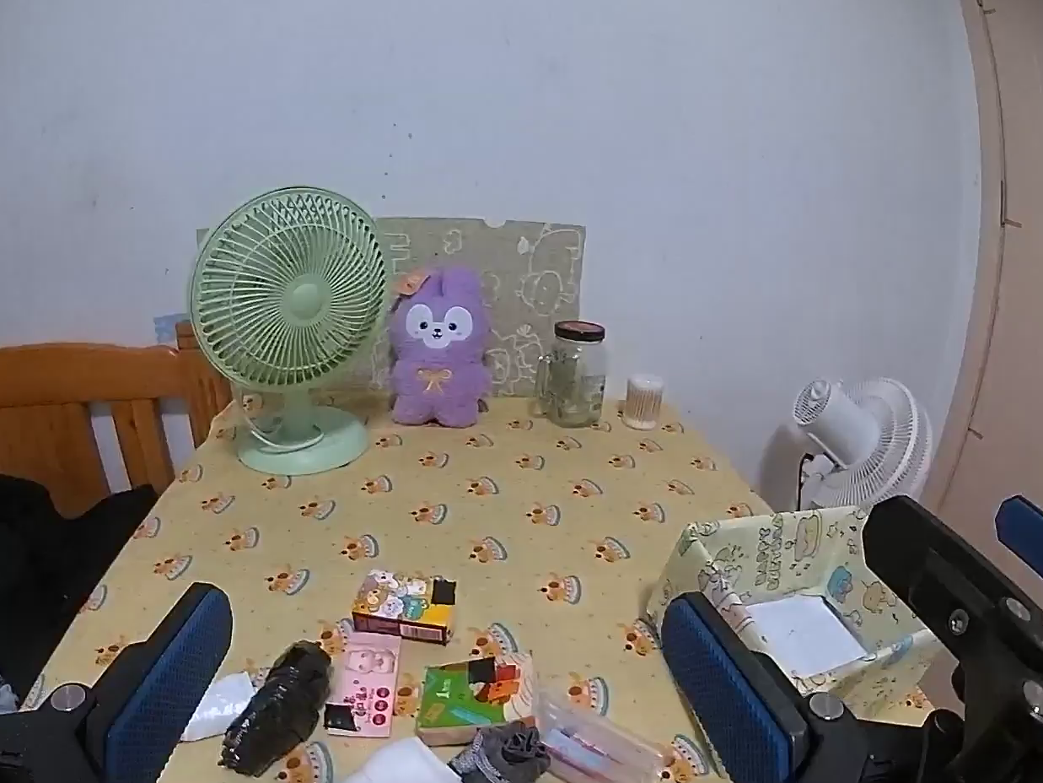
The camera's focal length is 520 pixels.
If you convert top-origin pixel y to y-up coordinates using y' = height - y, which has the larger y', the grey rolled sock at x=502, y=757 or the green fan?
The green fan.
Would moving the gripper rightward in the image take it from the purple plush bunny toward the white tissue?
No.
On a crowded shelf, which would be easier to squeeze into a gap, the grey rolled sock at x=502, y=757 or the purple plush bunny?
The grey rolled sock.
Turned upside down by a half turn, would the image show the green fan in its right half?
Yes.
Sharing only one half of the picture, left or right, which half would mostly leave out the white tissue?
Right.
After a horizontal flip of the image, would the green fan sit on the right side of the grey rolled sock at x=502, y=757?
Yes.
